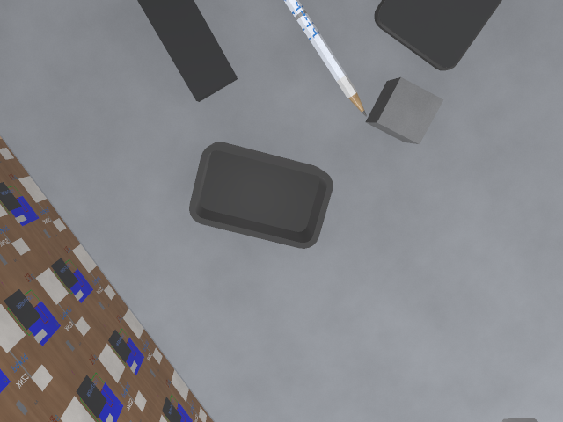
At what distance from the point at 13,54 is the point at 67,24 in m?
0.048

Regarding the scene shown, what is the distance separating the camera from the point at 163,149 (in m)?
0.391

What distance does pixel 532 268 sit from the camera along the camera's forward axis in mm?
432

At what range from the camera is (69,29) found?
36.9 cm

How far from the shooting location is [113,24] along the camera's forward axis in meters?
0.371

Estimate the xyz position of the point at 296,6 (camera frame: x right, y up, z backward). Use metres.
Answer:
(0.012, 0.154, -0.370)

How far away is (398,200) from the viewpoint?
41.2 centimetres

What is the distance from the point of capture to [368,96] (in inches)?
15.54

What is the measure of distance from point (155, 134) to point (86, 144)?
56 millimetres

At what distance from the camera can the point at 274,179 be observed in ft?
1.308

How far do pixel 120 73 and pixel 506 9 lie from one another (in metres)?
0.306

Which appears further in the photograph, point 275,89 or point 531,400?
point 531,400

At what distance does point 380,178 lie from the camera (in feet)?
1.338

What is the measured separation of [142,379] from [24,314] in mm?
294

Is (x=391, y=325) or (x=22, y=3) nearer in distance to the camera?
(x=22, y=3)

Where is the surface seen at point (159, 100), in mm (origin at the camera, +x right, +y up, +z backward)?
(-97, 88, -383)
